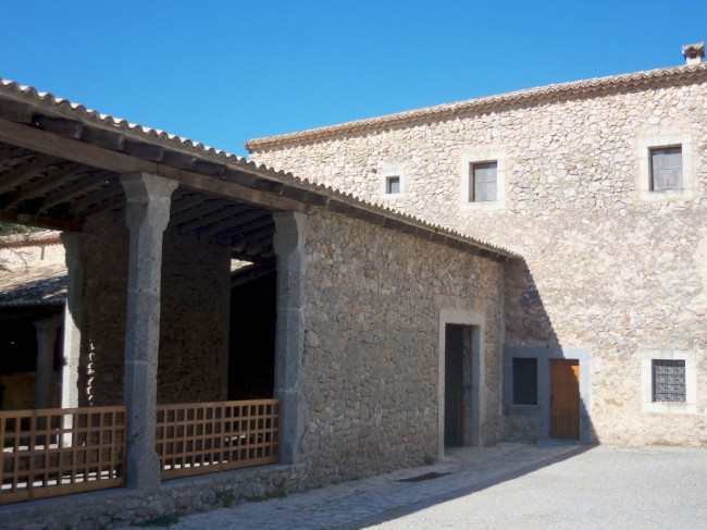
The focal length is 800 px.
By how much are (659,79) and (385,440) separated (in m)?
8.41

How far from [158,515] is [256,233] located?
5628mm

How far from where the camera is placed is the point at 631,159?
14.8m

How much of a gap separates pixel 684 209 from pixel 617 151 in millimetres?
1613

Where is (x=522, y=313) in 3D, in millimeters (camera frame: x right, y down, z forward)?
(3309, 958, 15695)

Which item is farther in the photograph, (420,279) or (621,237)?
(621,237)

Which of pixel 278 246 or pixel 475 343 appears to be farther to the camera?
pixel 475 343

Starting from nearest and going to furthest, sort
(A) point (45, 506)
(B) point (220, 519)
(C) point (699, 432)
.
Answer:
1. (A) point (45, 506)
2. (B) point (220, 519)
3. (C) point (699, 432)

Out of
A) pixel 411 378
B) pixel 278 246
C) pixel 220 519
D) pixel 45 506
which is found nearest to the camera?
pixel 45 506

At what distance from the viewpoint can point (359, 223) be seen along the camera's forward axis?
10.6 meters

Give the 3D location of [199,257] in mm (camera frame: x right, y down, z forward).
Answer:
(-2316, -115, 12070)

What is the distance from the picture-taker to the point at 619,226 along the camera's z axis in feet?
48.7

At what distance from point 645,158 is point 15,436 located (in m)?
12.0

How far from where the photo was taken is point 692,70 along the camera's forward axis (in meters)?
14.1

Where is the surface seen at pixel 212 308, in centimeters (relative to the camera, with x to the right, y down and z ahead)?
(-216, 67, 1232)

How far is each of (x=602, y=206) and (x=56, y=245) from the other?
1175 centimetres

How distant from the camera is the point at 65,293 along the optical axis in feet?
39.7

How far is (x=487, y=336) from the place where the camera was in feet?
49.3

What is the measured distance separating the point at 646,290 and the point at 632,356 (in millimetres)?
1234

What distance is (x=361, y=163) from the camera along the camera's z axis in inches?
687

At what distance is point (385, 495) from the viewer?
9.34 meters

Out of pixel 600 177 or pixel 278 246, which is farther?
pixel 600 177

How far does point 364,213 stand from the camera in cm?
1030
